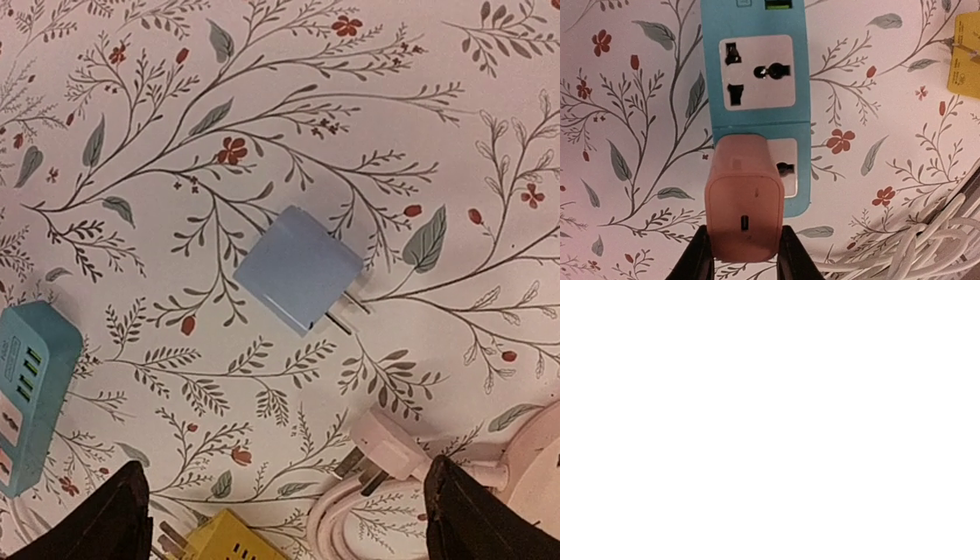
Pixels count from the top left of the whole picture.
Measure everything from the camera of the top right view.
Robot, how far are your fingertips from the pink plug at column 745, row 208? ~2.3 cm.
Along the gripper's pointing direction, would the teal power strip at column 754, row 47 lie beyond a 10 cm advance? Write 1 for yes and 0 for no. 0
